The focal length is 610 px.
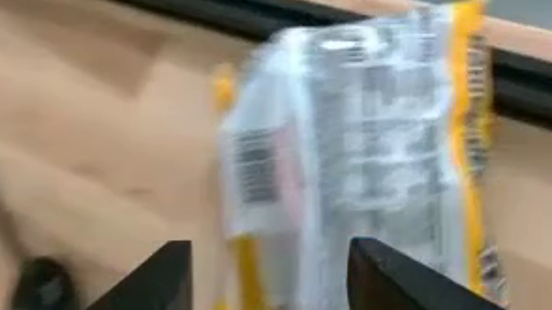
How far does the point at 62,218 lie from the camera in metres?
0.301

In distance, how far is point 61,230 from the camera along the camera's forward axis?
0.299 meters

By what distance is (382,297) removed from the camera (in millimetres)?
98

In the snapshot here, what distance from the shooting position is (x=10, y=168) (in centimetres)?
31.8

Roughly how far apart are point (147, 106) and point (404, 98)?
13.9cm

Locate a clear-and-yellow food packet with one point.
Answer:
(350, 183)

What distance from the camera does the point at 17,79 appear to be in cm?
33.7

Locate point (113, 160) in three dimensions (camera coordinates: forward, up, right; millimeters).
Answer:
(304, -3, -82)

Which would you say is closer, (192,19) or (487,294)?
(487,294)

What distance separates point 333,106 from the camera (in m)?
0.230

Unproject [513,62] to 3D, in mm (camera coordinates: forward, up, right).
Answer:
(254, 37, 94)

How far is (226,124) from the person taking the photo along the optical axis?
0.816 feet

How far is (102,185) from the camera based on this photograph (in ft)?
0.988

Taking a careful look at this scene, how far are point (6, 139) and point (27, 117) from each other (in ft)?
0.055

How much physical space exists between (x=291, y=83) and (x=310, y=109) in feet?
0.044

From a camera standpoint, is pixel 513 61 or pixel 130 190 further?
pixel 130 190

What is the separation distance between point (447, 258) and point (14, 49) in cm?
26.4

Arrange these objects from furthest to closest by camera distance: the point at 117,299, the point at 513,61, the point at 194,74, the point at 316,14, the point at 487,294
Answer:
the point at 194,74, the point at 316,14, the point at 513,61, the point at 487,294, the point at 117,299
